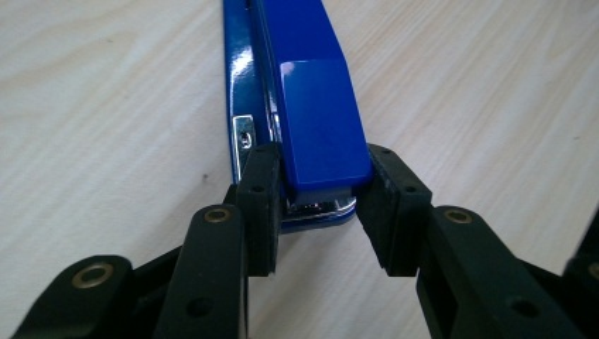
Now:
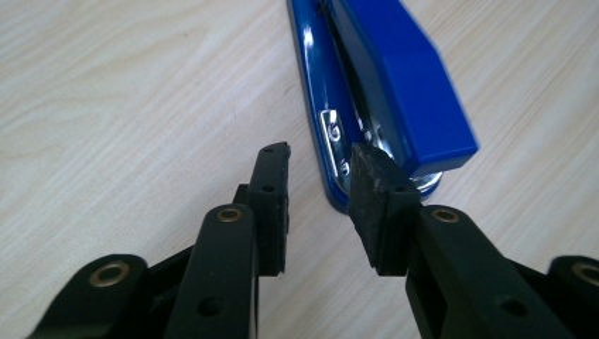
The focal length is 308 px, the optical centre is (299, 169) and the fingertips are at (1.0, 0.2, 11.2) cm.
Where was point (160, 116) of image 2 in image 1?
[83, 137]
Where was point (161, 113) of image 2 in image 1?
[85, 134]
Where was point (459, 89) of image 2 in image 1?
[415, 91]
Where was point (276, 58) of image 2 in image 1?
[216, 64]
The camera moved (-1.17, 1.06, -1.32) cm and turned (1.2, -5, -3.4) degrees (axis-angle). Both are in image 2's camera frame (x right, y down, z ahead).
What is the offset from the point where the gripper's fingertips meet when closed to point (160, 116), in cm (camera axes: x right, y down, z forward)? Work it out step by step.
Same point in image 1: (83, 137)
Lens distortion: small
With the camera's turn undone = (83, 137) rotated by (-1.2, 5, 3.4) degrees = (123, 134)
Parallax in x = 123 − 160 = -37 px
Pixels from centre = 123 − 299 = -176 px
Depth = (focal length × move right − pixels from centre × move ahead) / parallax = (308 × (-1.17) − (-176) × (-1.32)) / (-37) = (-360.36 − 232.32) / (-37) = -592.68 / (-37) = 16.0 cm
Right of the camera = (x − centre x) × depth / focal length = (160 − 299) × 16.0 / 308 = -7.2 cm
Down from the camera = (y − centre y) × depth / focal length = (116 − 169) × 16.0 / 308 = -2.8 cm
Offset = (right, down, depth) − fingertips = (-7.2, -2.8, 16.0) − (1.0, 0.2, 11.2) = (-8.2, -3.0, 4.8) cm
Between the fingers? no
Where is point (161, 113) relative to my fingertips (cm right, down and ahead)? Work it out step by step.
Same point in image 1: (85, 134)
Lens distortion: small
With the camera's turn undone = (85, 134) rotated by (-1.2, 5, 3.4) degrees = (125, 131)
Parallax in x = 125 − 161 = -36 px
Pixels from centre = 125 − 299 = -174 px
Depth = (focal length × move right − pixels from centre × move ahead) / parallax = (308 × (-1.17) − (-174) × (-1.32)) / (-36) = (-360.36 − 229.68) / (-36) = -590.04 / (-36) = 16.4 cm
Right of the camera = (x − centre x) × depth / focal length = (161 − 299) × 16.4 / 308 = -7.3 cm
Down from the camera = (y − centre y) × depth / focal length = (113 − 169) × 16.4 / 308 = -3.0 cm
Offset = (right, down, depth) − fingertips = (-7.3, -3.0, 16.4) − (1.0, 0.2, 11.2) = (-8.3, -3.2, 5.2) cm
Between the fingers? no
